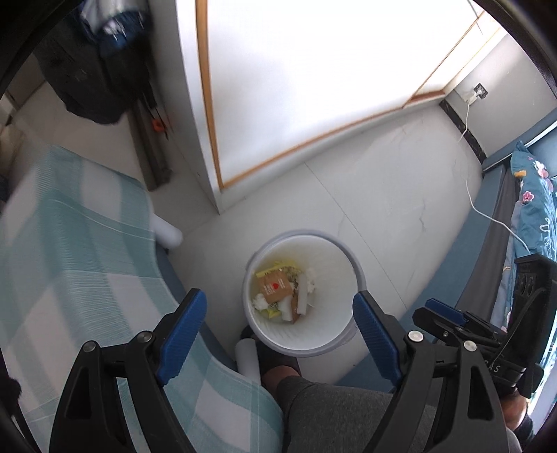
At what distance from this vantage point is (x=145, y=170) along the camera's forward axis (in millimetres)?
514

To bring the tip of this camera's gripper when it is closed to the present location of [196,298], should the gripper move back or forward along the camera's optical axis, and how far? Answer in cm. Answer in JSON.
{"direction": "back", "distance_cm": 3.0}

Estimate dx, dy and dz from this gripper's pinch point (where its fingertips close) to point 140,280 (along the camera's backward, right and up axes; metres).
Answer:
(-0.074, -0.155, -0.014)

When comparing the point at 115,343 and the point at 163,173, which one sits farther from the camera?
the point at 163,173

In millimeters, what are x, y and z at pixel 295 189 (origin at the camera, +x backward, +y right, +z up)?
(-596, 49, 136)

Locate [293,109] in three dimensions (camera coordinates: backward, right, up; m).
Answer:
(-0.327, 0.027, 0.223)

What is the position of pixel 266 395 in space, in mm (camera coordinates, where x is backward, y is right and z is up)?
(-261, -17, -237)

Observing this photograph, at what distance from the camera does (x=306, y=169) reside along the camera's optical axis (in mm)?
618

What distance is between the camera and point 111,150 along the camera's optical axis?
54.0 cm

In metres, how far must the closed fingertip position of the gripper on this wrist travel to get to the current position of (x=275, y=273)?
0.347

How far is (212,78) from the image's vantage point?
17.5cm

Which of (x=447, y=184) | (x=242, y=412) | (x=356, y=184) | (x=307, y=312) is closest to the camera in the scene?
(x=242, y=412)

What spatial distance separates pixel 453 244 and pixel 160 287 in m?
0.928

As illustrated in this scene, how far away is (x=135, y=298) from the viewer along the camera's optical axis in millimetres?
170

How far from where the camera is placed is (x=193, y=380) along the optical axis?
172 millimetres

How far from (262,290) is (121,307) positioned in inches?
13.68

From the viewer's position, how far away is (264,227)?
558 mm

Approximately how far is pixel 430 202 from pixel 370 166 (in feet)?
0.999

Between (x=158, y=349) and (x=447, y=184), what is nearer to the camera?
(x=158, y=349)

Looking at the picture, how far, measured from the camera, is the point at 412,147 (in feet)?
2.439

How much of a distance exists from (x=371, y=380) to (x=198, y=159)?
24.51 inches

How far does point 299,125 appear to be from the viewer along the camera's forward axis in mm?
392

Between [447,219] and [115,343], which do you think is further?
[447,219]

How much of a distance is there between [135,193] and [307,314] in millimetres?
431

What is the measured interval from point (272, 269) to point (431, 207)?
67.9cm

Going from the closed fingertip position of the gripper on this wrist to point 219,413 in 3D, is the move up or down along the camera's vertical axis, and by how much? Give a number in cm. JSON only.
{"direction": "down", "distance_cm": 14.5}

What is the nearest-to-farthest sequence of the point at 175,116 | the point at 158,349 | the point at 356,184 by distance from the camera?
the point at 158,349
the point at 175,116
the point at 356,184
